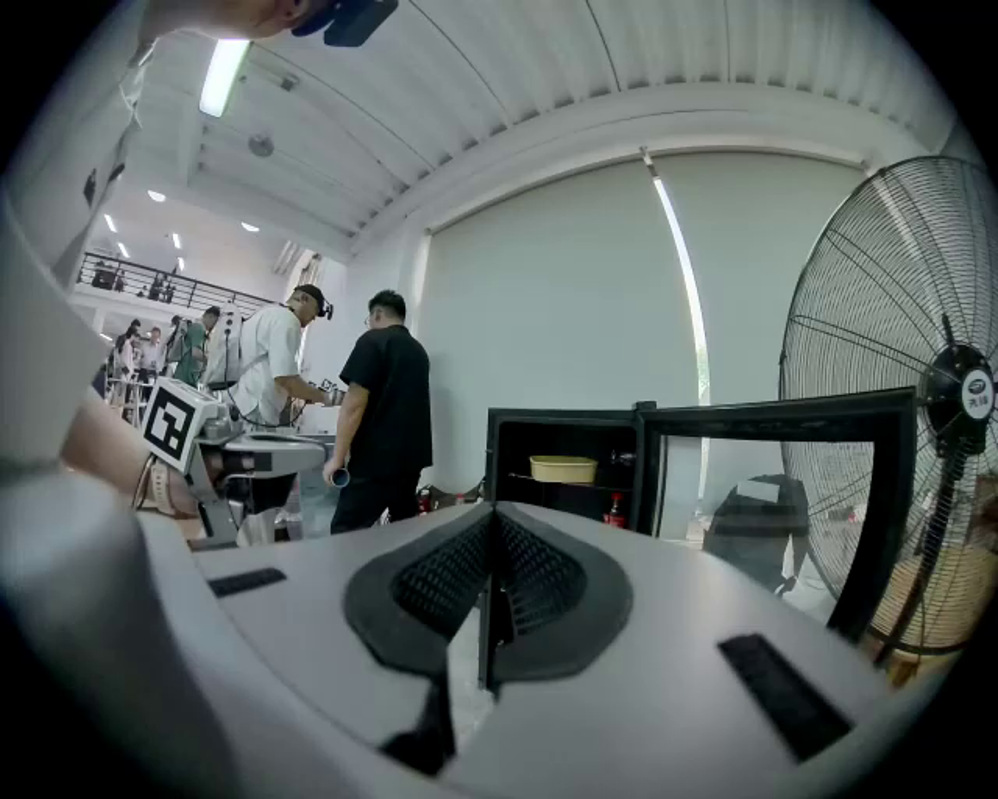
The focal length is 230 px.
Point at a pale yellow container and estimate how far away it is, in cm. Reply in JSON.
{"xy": [563, 467], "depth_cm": 53.7}
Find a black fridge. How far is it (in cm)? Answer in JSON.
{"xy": [496, 454], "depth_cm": 58.0}
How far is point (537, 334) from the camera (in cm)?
121.6
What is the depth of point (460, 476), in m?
1.410
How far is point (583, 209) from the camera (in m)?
1.109
